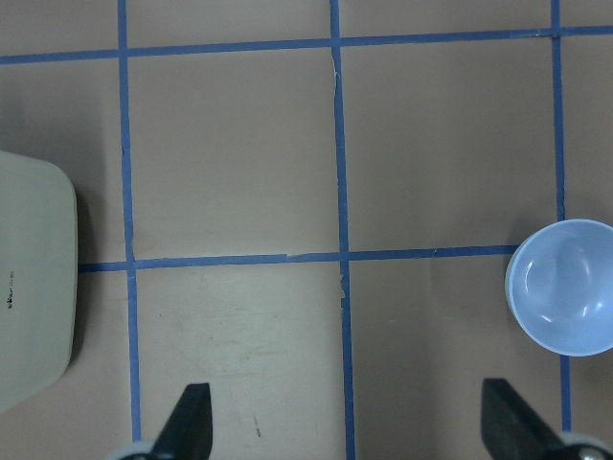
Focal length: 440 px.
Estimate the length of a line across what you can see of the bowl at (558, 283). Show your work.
Actual size ≈ 13.0 cm
Opposite edges: (559, 221), (559, 353)
Size in pixels = 353 - 221 = 132 px
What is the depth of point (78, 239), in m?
0.50
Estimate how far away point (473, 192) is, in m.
0.49
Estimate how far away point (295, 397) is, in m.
0.50
